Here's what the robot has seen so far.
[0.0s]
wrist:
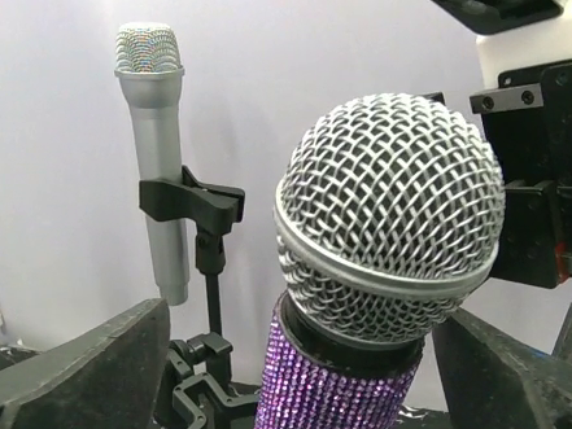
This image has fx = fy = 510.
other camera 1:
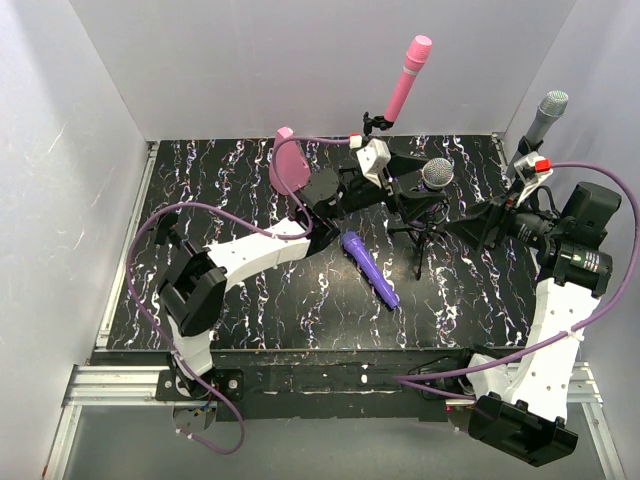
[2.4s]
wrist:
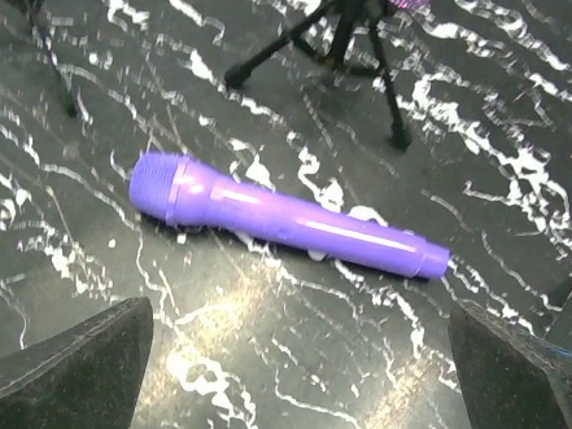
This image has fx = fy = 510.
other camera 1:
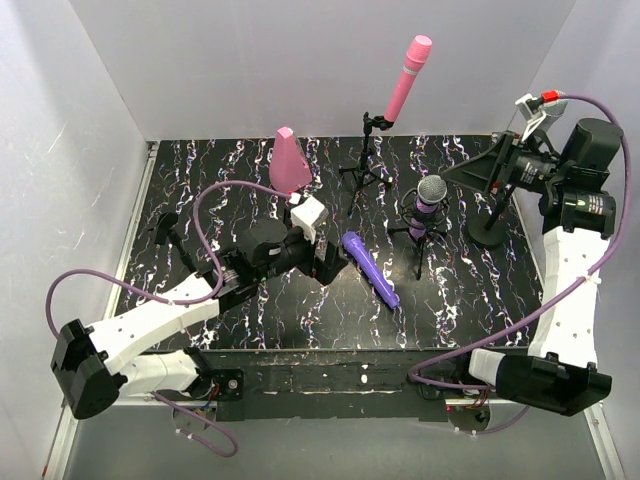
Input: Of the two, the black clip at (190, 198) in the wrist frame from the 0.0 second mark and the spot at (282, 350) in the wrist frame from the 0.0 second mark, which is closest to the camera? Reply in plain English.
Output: the spot at (282, 350) in the wrist frame from the 0.0 second mark
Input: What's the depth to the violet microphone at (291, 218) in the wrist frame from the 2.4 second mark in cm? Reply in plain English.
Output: 36 centimetres.
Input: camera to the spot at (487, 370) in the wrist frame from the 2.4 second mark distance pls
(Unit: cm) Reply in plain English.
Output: About 12 centimetres from the camera.
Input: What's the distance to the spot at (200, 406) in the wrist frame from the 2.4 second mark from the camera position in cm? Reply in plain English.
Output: I'd estimate 33 centimetres.
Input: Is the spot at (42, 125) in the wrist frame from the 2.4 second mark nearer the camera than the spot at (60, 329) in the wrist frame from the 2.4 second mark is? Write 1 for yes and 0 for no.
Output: 0
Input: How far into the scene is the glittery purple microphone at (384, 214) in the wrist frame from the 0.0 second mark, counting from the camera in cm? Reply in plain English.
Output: 10 centimetres.
